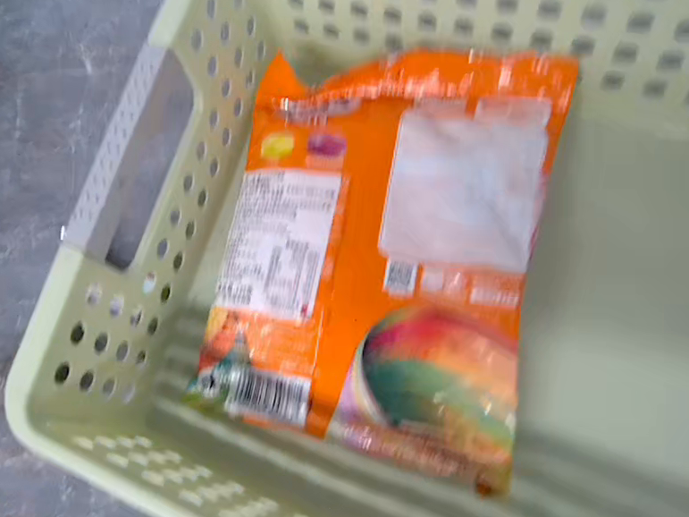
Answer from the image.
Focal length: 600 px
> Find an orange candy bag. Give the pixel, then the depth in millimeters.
x=390, y=274, 244 mm
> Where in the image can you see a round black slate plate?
This image doesn't seem to have a round black slate plate in it.
